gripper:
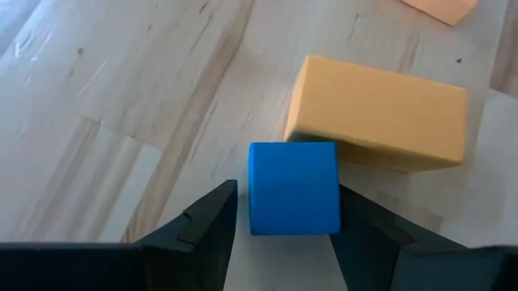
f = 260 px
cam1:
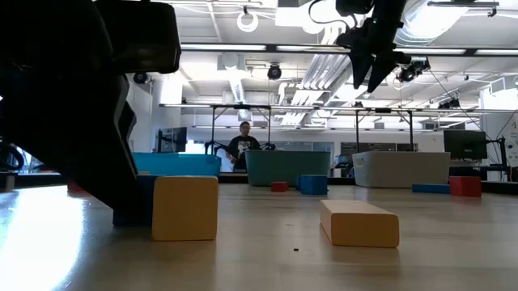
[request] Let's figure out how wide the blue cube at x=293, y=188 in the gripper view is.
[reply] Approx. 0.029 m.
